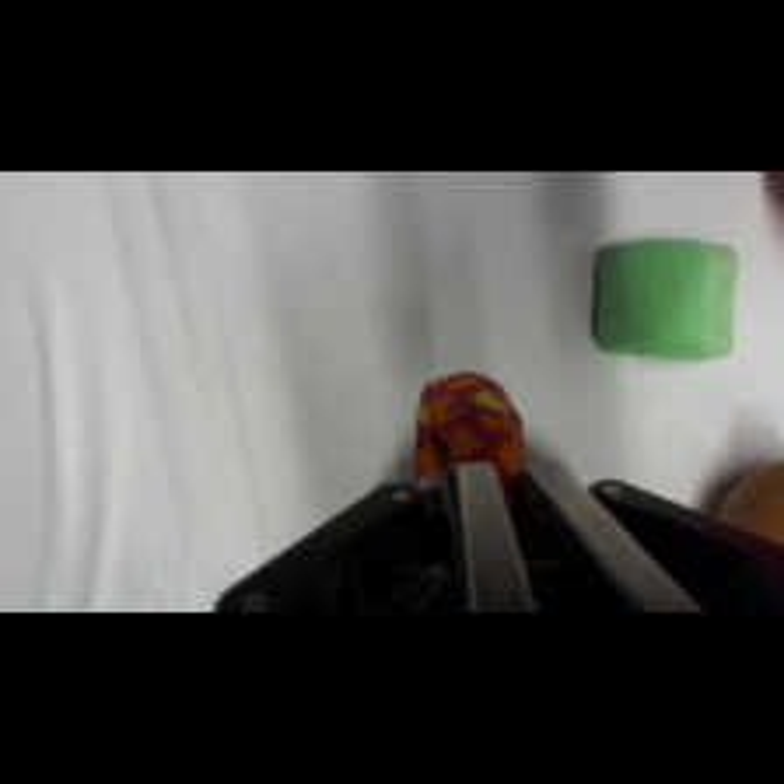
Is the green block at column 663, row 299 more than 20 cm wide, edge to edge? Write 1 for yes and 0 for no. 0
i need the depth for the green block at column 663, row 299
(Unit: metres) 0.292 m
